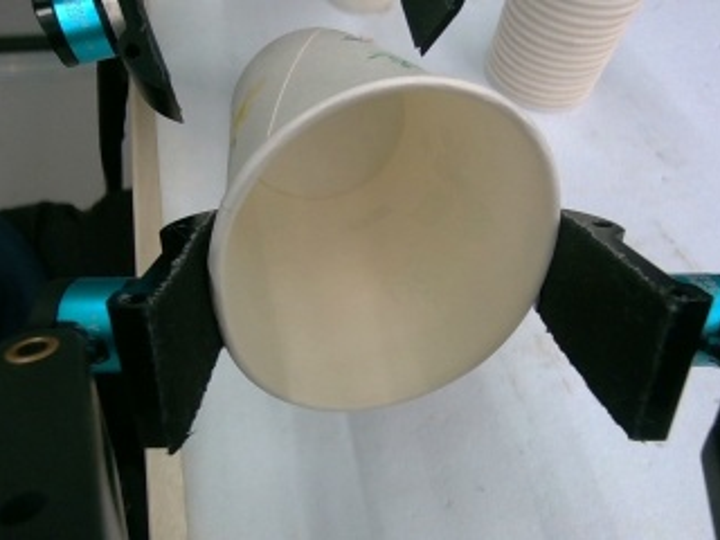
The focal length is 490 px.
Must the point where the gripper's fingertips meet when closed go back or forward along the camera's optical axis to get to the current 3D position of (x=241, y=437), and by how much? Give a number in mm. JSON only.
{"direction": "forward", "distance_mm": 82}

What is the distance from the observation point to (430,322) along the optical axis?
12.1cm

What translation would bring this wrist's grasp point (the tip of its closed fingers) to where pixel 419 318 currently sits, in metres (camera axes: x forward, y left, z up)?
(0.010, -0.009, -0.004)

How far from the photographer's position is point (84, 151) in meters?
1.108

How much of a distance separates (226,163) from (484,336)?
20.5 centimetres

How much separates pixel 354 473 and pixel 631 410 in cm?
13.0

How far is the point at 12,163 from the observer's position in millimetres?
1071

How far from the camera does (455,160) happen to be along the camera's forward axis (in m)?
0.115

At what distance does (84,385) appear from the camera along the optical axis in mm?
60

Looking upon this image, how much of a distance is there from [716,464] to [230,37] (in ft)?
1.163

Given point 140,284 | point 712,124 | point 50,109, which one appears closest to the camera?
point 140,284

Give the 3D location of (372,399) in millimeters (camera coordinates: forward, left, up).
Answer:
(111, -3, -29)

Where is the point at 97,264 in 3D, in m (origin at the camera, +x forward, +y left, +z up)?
(0.357, 0.196, 0.004)

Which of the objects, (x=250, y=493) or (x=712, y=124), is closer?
(x=250, y=493)

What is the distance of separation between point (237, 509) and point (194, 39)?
11.76 inches

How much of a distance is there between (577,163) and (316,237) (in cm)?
21.7

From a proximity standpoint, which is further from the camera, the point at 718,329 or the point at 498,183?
the point at 498,183

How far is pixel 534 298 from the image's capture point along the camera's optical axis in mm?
106

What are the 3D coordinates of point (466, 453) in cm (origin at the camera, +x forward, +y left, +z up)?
(19.8, -4.3, -7.4)

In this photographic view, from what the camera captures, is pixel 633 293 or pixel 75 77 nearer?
pixel 633 293

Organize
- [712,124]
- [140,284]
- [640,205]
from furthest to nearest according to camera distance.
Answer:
[712,124] > [640,205] > [140,284]

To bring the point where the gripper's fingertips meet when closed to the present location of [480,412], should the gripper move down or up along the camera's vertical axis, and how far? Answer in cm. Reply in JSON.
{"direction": "down", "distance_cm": 5.2}

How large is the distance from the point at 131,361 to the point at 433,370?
69 millimetres

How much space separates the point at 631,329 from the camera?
0.265ft

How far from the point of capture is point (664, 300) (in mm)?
73

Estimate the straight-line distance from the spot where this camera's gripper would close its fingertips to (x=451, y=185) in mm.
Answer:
35

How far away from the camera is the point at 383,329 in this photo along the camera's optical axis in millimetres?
122
